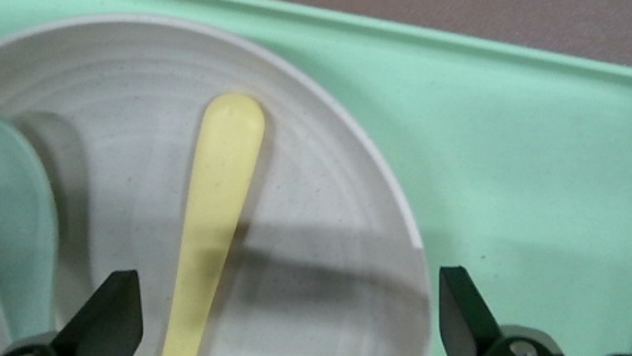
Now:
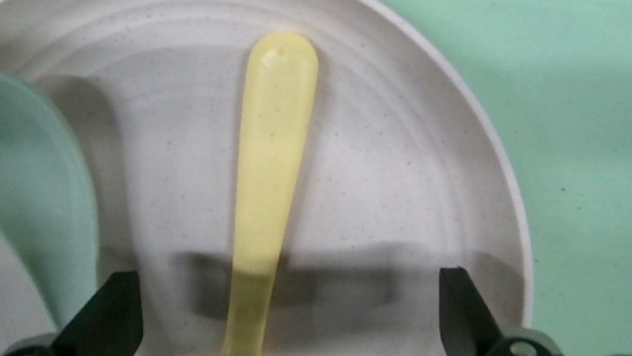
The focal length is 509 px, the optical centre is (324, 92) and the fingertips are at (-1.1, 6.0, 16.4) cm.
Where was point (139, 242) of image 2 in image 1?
[95, 265]
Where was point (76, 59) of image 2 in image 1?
[54, 99]
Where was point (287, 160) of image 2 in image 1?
[230, 209]
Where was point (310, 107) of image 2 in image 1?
[253, 163]
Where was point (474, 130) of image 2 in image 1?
[395, 200]
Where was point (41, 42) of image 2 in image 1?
[24, 83]
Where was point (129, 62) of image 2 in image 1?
[101, 105]
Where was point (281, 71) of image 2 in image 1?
[229, 129]
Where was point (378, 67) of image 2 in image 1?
[318, 133]
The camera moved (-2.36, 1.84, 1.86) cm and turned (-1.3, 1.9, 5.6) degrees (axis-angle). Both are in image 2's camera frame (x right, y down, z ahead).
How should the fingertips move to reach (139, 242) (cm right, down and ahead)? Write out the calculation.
Match in image 1: (95, 265)
Lens distortion: small
Without the rotation = (95, 265) rotated by (1.3, -1.9, -5.6) degrees = (94, 277)
Parallax in x = 94 - 139 = -45 px
Pixels from centre = 94 - 324 = -230 px
Depth = (focal length · move right - pixels from centre · move ahead) / parallax = (509 · (-2.36) - (-230) · 1.86) / (-45) = (-1201.24 - (-427.8)) / (-45) = -773.44 / (-45) = 17.2 cm
Right of the camera = (x - centre x) · depth / focal length = (139 - 324) · 17.2 / 509 = -6.3 cm
Down from the camera = (y - centre y) · depth / focal length = (242 - 92) · 17.2 / 509 = 5.1 cm
From the fingertips = (right, down, depth) - fingertips = (-6.3, 5.1, 17.2) - (-1.1, 6.0, 16.4) = (-5.2, -0.9, 0.8) cm
Would closing now pinch that exact spot? no
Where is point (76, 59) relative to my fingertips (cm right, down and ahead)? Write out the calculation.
Match in image 1: (54, 99)
Lens distortion: small
Without the rotation = (54, 99) rotated by (1.3, -1.9, -5.6) degrees = (34, 115)
Parallax in y = 115 - 59 = 56 px
Pixels from centre = 115 - 92 = 23 px
Depth = (focal length · move down - pixels from centre · move ahead) / parallax = (509 · 1.84 - 23 · 1.86) / 56 = (936.56 - 42.78) / 56 = 893.78 / 56 = 16.0 cm
Right of the camera = (x - centre x) · depth / focal length = (76 - 324) · 16.0 / 509 = -7.8 cm
Down from the camera = (y - centre y) · depth / focal length = (59 - 92) · 16.0 / 509 = -1.0 cm
From the fingertips = (right, down, depth) - fingertips = (-7.8, -1.0, 16.0) - (-1.1, 6.0, 16.4) = (-6.7, -7.0, -0.4) cm
Would closing now pinch that exact spot? no
